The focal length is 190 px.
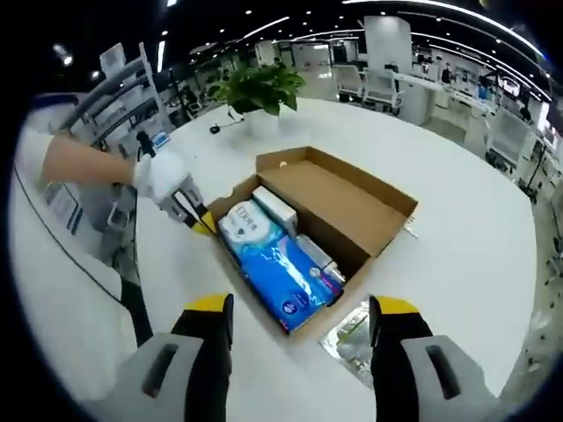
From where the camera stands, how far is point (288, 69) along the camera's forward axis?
0.550 meters

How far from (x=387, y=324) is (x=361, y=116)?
0.918 metres

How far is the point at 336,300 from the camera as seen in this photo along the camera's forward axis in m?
0.208

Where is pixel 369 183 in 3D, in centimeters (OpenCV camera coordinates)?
(15.2, -6.4, 35.3)

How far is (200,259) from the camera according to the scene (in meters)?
0.367

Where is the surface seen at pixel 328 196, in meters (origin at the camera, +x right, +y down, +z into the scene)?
(0.060, -0.033, 0.332)

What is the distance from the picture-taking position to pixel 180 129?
1.228 metres

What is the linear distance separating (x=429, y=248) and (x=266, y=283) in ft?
1.053

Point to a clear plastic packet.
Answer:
(352, 338)

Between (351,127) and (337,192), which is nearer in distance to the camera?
(337,192)

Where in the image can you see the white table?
(457, 220)

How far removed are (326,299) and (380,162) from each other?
0.444 metres

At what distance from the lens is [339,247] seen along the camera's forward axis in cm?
27.5

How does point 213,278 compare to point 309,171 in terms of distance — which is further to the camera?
point 309,171

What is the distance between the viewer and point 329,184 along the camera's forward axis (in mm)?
372

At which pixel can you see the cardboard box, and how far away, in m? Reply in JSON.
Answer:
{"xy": [339, 211], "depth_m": 0.297}

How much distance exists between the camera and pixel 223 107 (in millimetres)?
1378

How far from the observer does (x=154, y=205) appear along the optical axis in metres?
0.547

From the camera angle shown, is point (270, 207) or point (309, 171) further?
point (309, 171)

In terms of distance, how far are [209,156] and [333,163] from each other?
1.804ft
